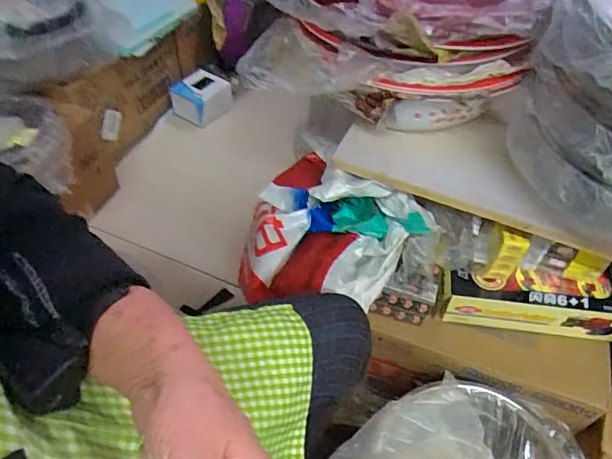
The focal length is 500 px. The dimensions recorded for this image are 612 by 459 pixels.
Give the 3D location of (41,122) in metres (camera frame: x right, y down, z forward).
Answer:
(-0.502, -0.205, 0.979)

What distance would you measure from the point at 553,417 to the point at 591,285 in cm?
21.5

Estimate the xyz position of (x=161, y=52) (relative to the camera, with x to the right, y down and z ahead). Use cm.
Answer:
(-38.0, -47.0, 134.4)

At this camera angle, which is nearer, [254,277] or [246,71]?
[246,71]

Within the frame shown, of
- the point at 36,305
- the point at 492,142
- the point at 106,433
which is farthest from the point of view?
the point at 492,142

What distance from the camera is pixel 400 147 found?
0.764 meters

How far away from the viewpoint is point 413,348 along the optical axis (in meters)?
0.798

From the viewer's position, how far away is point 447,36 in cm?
56.9

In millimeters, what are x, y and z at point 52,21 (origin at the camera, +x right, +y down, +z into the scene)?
(-503, -414, 1022)

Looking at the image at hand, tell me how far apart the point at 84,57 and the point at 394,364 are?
3.015 feet

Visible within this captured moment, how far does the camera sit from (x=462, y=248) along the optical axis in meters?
0.736

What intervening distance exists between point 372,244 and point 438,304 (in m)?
0.150

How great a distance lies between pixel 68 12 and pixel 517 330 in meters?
1.044

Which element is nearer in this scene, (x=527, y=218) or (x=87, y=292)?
(x=87, y=292)

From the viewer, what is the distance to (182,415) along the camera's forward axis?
0.916 feet

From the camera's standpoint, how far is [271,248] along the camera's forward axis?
77.0cm

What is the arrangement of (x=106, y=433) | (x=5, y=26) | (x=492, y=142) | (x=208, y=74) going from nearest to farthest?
(x=106, y=433), (x=492, y=142), (x=5, y=26), (x=208, y=74)

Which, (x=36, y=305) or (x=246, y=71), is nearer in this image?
(x=36, y=305)

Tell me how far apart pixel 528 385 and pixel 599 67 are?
0.500 meters

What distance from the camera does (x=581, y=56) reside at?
0.512 meters

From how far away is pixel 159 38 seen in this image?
1.343 meters

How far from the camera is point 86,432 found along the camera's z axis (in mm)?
341

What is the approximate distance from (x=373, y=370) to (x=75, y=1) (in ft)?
3.073
